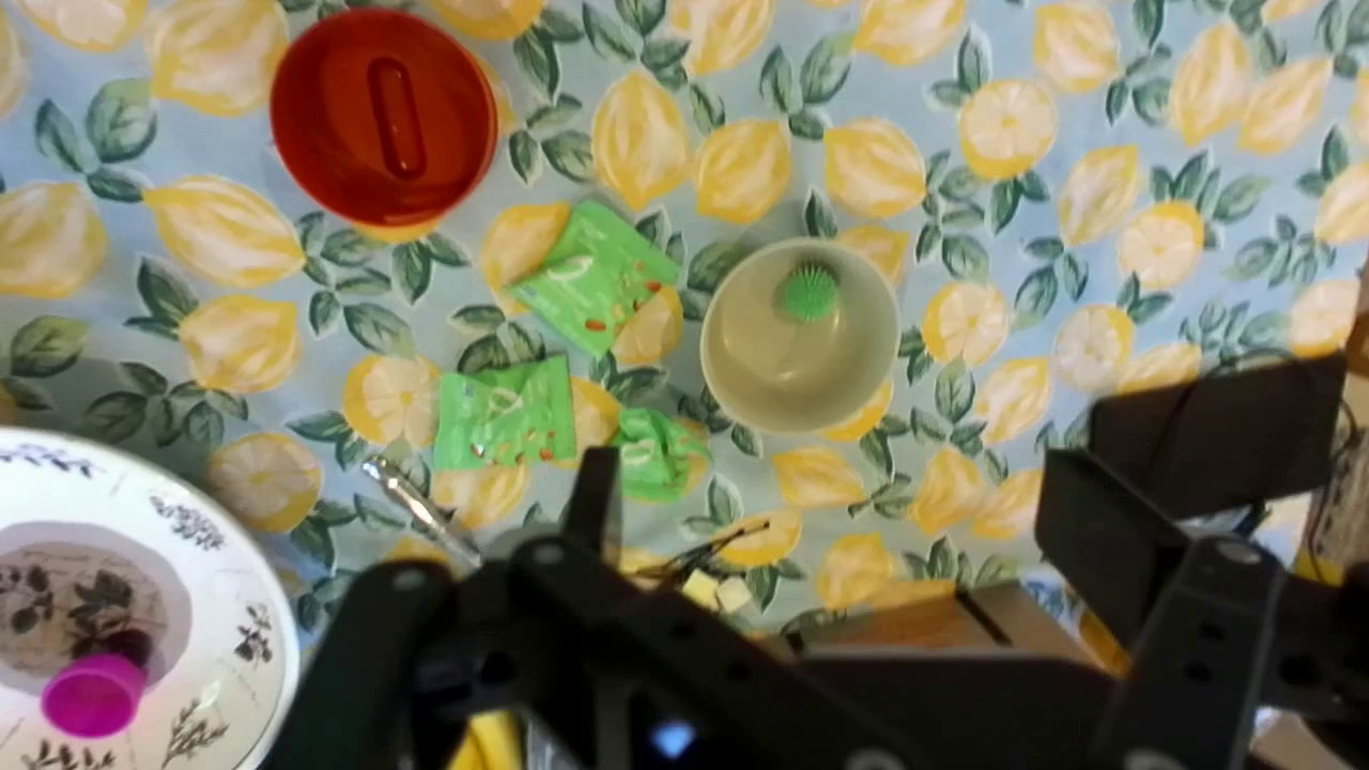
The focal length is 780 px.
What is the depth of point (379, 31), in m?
0.472
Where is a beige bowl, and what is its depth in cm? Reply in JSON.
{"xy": [796, 372], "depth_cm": 61.1}
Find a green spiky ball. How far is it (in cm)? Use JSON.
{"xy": [810, 285], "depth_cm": 56.6}
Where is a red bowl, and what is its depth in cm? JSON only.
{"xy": [382, 99], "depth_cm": 49.2}
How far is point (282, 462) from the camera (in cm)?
56.4
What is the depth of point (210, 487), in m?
0.557
